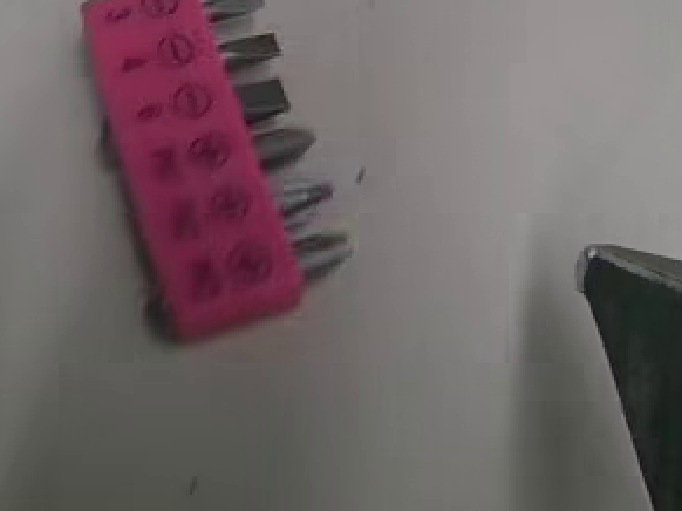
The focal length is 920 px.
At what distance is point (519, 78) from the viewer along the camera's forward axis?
0.130 meters

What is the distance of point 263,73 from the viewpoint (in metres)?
0.126

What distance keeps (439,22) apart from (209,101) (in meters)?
0.037

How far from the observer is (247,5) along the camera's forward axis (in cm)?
12.8

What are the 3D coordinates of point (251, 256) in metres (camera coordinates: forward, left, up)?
(0.111, 0.011, 0.000)

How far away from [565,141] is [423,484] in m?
0.049

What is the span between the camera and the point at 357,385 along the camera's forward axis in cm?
11.1

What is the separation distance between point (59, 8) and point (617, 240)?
8.2cm

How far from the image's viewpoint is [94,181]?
0.117 metres

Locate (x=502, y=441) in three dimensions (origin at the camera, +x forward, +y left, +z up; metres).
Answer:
(0.111, -0.018, -0.021)

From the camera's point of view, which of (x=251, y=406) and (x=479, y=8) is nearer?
(x=251, y=406)

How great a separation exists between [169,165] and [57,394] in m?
0.031

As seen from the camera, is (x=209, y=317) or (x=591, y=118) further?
(x=591, y=118)

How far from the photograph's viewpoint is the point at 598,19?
136mm

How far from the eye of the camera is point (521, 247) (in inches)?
4.74

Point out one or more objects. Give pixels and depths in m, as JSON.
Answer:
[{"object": "bit strip", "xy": [188, 155], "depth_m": 0.115}]

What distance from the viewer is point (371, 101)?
126 millimetres
